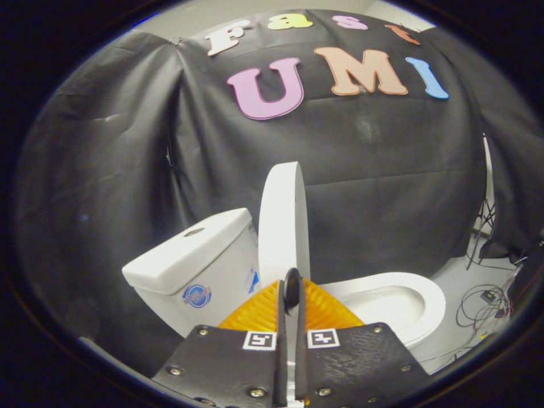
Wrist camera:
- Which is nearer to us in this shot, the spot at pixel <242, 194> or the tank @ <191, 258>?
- The tank @ <191, 258>.
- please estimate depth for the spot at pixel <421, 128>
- Approx. 507 millimeters.
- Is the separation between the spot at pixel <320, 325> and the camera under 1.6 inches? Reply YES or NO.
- NO.
